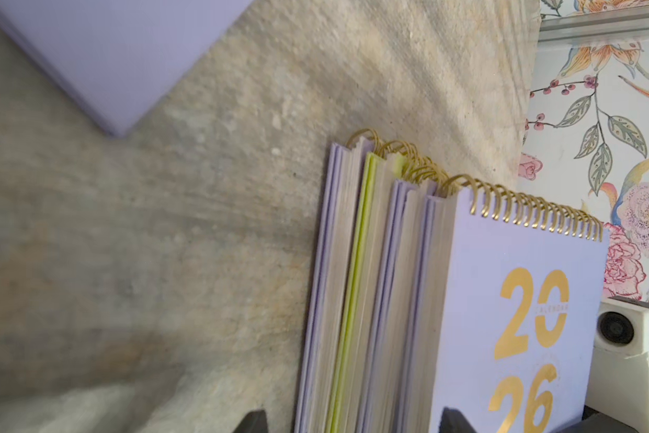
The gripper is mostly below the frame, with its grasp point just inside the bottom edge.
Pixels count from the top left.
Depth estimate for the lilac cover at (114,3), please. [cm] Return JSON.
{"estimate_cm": 7.1}

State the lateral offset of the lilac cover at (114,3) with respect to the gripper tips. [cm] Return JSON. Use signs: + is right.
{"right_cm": -4.9}

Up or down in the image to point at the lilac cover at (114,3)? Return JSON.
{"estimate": "up"}

